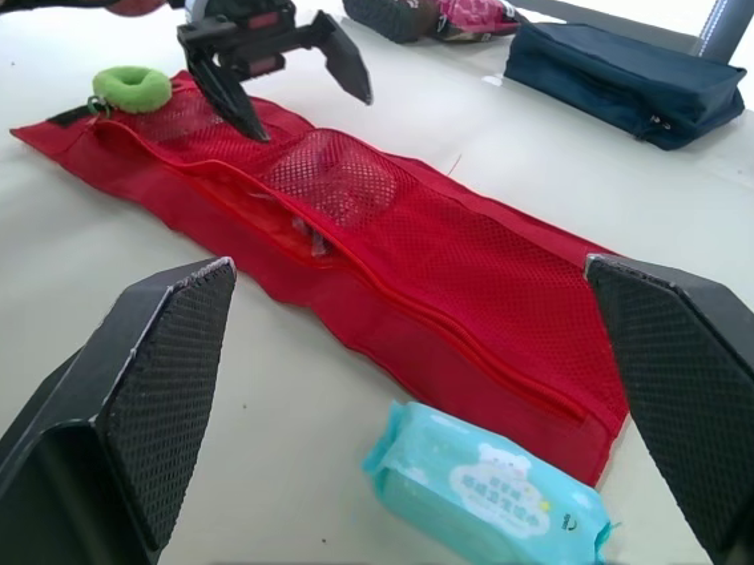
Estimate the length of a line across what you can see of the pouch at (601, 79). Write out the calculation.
Actual size ~ 24.6 cm
Opposite edges: (510, 54), (734, 117)
Apparent size = sqrt((734 - 510)**2 + (117 - 54)**2) = 233 px
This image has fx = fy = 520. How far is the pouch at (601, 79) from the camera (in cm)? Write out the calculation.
Depth = focal length * actual size / apparent size = 520 * 24.6 / 233 = 54.9 cm
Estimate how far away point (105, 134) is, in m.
0.419
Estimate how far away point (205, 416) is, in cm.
8.4
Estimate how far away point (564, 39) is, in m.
0.585
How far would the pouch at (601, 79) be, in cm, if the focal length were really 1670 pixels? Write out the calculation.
Depth = focal length * actual size / apparent size = 1670 * 24.6 / 233 = 176.3 cm
